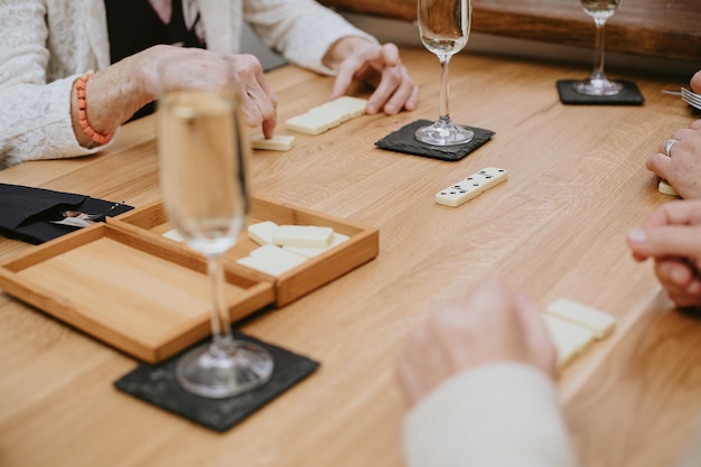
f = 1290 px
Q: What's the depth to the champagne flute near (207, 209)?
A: 800 mm
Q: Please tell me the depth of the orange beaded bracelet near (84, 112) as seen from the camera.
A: 1313 mm
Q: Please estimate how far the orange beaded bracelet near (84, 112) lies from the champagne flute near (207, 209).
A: 555 mm
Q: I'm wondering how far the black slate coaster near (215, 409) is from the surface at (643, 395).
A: 282 mm
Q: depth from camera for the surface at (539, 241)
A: 1061 mm
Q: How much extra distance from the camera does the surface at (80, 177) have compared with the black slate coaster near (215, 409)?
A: 425 mm
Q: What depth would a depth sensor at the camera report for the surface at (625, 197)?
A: 1153 mm
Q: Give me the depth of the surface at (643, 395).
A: 851 mm
